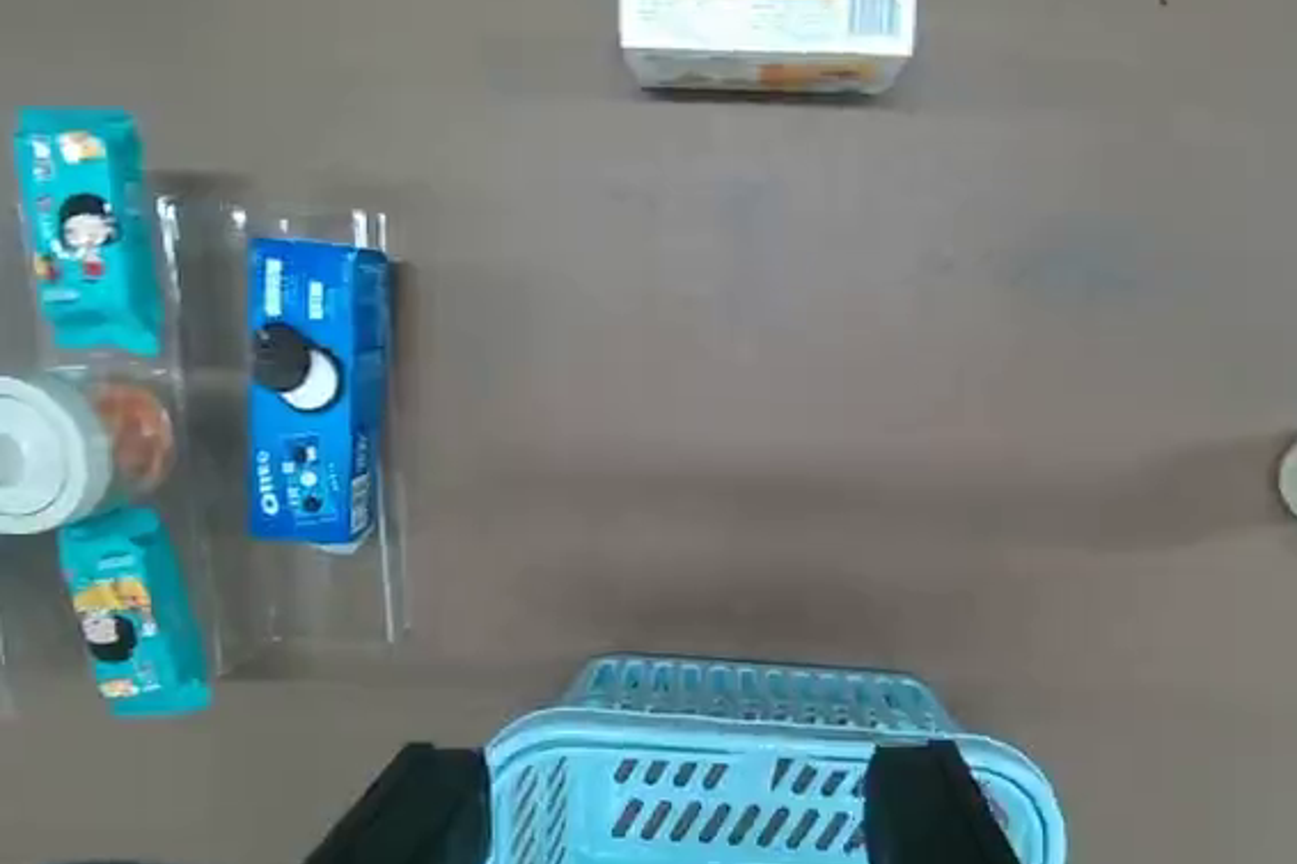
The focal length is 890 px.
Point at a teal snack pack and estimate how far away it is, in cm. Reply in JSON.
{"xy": [79, 156], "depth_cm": 44.6}
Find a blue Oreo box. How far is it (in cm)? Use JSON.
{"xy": [317, 294], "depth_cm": 50.0}
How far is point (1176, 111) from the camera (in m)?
0.566
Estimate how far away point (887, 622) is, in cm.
62.9
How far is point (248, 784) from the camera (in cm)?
64.4
